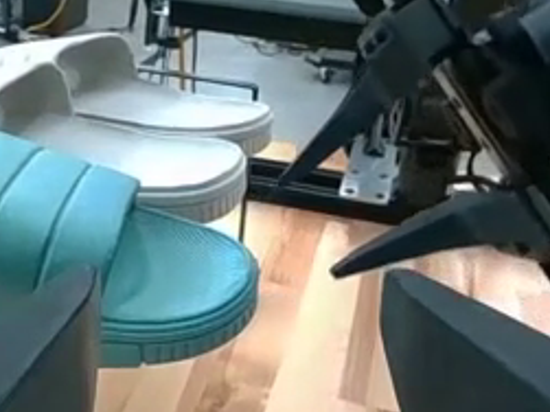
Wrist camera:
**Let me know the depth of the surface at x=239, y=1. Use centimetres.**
100.8 centimetres

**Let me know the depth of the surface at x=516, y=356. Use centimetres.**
8.0 centimetres

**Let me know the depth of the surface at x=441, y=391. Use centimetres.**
9.2 centimetres

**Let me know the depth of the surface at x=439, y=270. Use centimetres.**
67.3 centimetres

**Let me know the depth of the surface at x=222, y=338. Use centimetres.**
27.5 centimetres

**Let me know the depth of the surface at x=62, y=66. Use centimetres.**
45.6 centimetres

